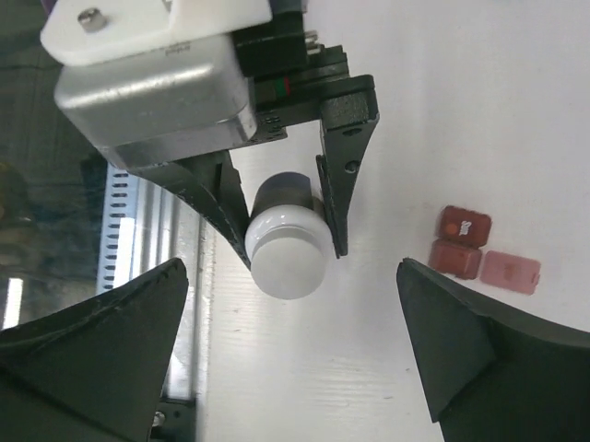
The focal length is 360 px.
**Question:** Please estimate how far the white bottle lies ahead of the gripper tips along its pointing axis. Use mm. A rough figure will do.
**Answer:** 23 millimeters.

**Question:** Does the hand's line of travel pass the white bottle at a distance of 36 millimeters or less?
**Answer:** Yes.

